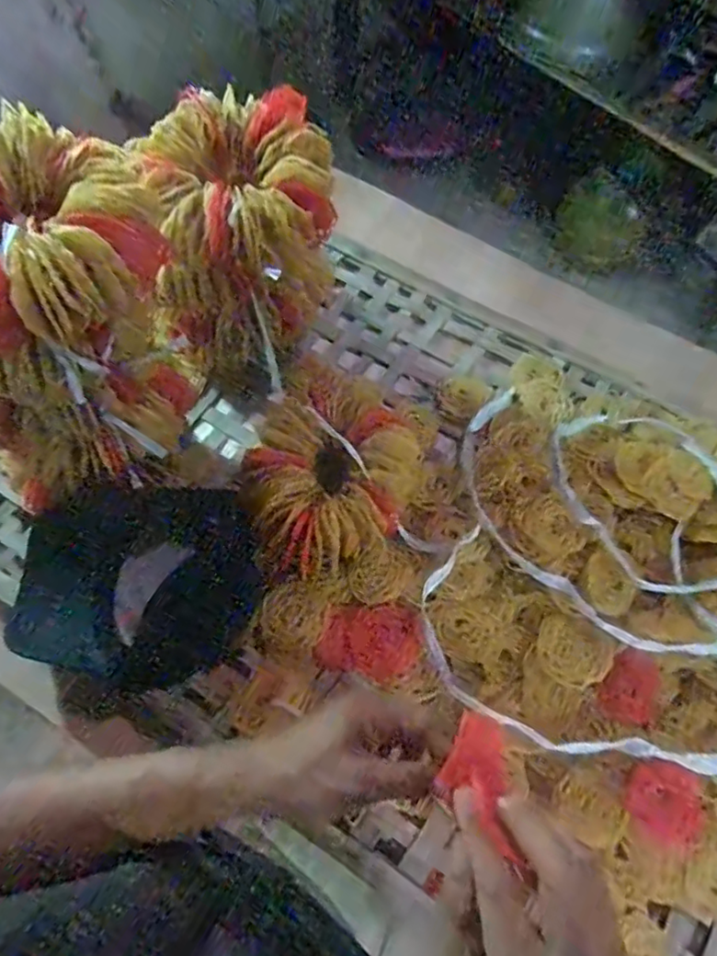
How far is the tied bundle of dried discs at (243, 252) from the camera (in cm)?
58.4
